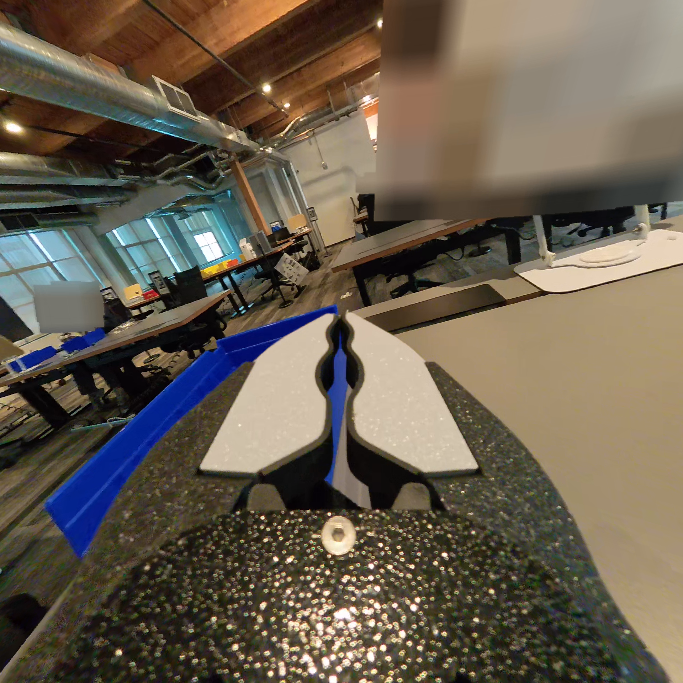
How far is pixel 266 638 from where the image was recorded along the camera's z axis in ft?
0.129

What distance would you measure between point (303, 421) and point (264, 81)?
6.254 metres

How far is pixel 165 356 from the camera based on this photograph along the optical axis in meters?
4.018

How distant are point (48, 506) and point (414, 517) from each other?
0.318 meters

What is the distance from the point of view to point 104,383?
12.081ft

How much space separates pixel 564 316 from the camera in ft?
1.228

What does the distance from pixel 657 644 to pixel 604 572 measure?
2.9cm

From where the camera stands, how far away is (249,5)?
3271mm

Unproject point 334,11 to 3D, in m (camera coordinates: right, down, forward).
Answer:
(-0.092, -4.629, 4.016)

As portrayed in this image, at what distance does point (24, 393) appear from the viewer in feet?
9.737

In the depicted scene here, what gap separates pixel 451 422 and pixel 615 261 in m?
0.546

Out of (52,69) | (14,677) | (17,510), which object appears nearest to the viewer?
(14,677)

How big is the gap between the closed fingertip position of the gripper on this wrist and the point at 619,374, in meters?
0.291

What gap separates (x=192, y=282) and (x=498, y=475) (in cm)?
316.0

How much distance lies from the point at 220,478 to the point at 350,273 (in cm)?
465.8

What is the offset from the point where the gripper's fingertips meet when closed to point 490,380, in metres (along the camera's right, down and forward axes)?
(0.167, 0.054, 0.176)

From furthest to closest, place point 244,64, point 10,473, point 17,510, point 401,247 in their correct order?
point 244,64 > point 10,473 > point 17,510 > point 401,247

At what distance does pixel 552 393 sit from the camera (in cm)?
27.6

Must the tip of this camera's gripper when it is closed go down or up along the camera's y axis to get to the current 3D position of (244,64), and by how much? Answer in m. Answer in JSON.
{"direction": "up", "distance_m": 4.185}

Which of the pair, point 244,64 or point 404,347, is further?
point 244,64

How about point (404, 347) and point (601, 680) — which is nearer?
point (601, 680)

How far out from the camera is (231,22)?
3.352 m

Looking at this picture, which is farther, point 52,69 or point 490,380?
point 52,69

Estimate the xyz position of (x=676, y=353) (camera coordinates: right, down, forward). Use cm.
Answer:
(31.1, 1.1, 26.6)

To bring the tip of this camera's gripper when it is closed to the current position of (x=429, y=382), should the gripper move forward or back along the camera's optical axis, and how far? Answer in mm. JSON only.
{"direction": "back", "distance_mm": 54}

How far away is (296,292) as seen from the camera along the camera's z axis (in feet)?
15.889

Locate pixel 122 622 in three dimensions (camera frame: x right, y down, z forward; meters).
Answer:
(-0.031, 0.040, 0.040)
